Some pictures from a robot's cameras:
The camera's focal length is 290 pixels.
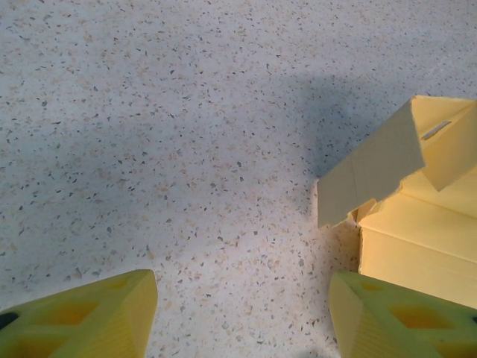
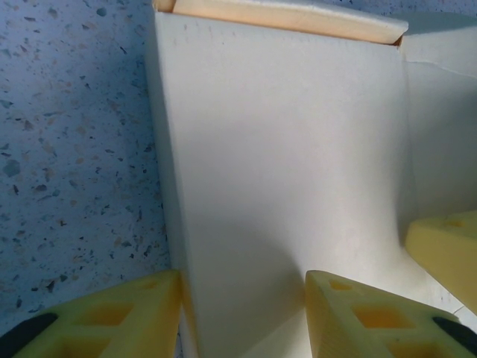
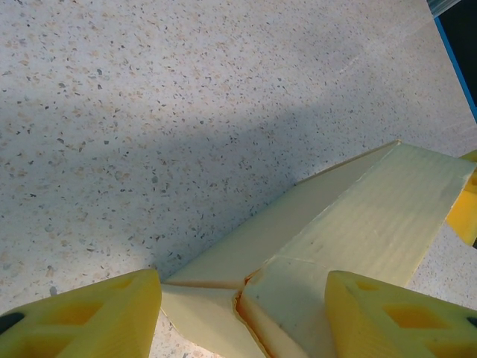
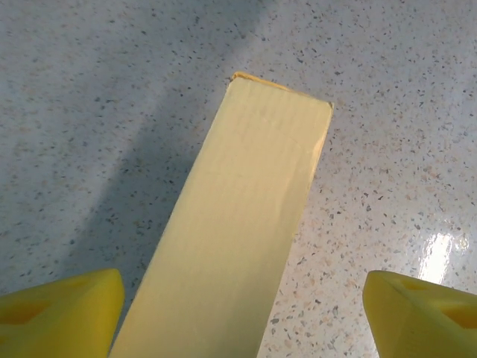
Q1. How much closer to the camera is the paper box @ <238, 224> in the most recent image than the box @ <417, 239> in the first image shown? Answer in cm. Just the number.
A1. 14.0

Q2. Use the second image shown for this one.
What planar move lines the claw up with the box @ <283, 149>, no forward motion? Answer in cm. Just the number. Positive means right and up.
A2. (1.3, 3.9)

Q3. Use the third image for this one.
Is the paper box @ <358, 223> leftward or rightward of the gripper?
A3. right

